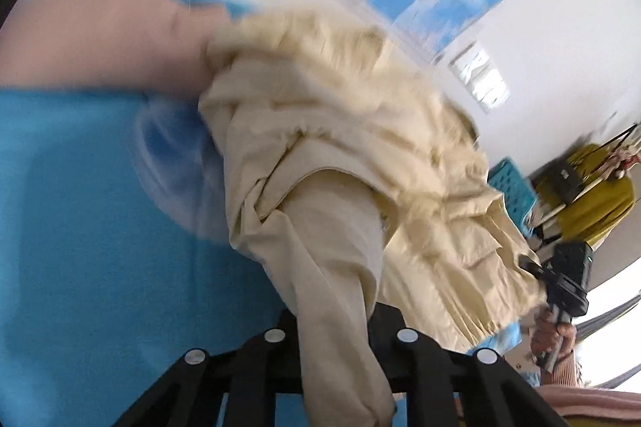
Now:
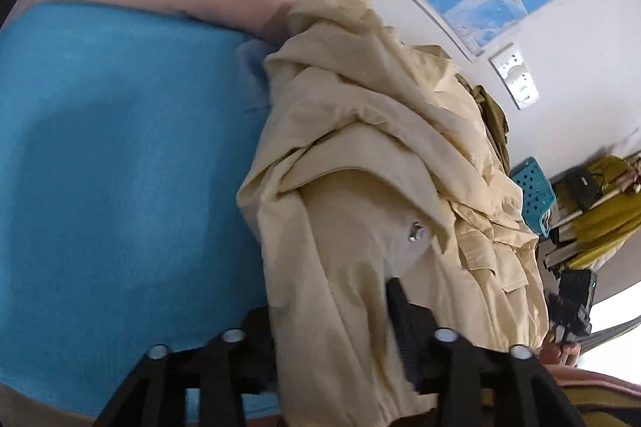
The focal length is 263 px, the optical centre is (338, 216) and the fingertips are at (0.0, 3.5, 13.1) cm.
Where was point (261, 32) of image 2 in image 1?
[173, 84]
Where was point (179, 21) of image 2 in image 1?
[76, 99]
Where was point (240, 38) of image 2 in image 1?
[138, 104]
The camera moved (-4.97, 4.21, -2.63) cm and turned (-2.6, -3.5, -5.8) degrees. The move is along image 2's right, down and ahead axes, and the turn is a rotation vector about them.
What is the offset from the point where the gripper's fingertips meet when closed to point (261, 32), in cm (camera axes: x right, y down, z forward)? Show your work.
In image 1: (173, 84)
Lens distortion: too large to triangulate
Depth by eye: about 17.9 cm
Right of the camera: about -6.7 cm
Down from the camera: about -16.0 cm
Offset = (right, down, depth) - fingertips = (-6.7, -16.0, 17.9) - (0.0, 3.5, 13.1) = (-6.7, -19.5, 4.8) cm
Would closing now pinch that exact spot? no
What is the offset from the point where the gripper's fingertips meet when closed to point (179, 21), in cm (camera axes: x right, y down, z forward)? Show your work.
In image 1: (76, 99)
Lens distortion: too large to triangulate
Depth by eye: about 14.2 cm
Right of the camera: about -13.3 cm
Down from the camera: about -16.3 cm
Offset = (right, down, depth) - fingertips = (-13.3, -16.3, 14.2) - (0.0, 3.5, 13.1) = (-13.3, -19.8, 1.1) cm
Would closing now pinch that exact spot? no
